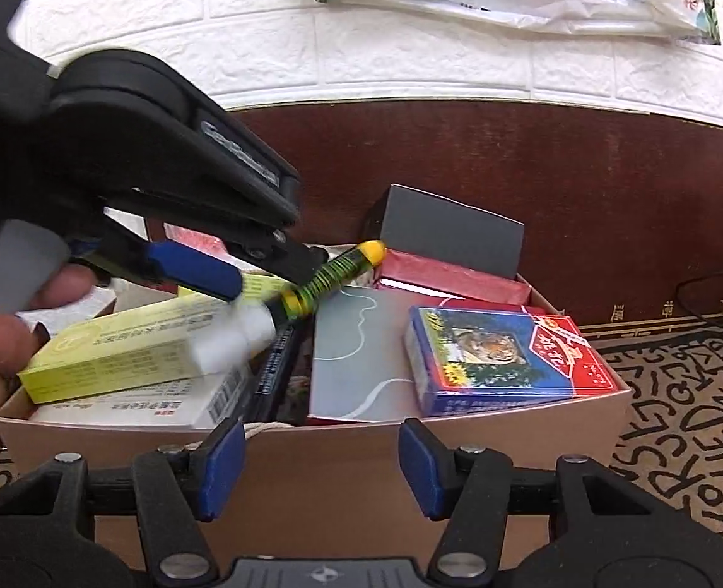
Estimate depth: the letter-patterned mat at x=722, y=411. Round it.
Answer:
32 centimetres
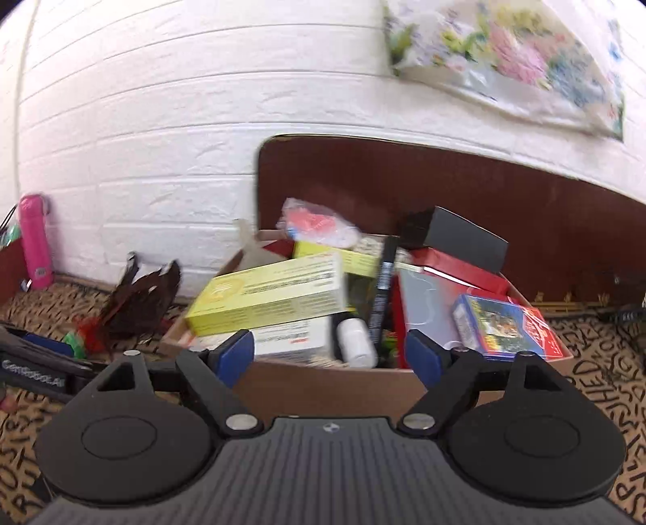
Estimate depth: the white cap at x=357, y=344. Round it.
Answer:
18 centimetres
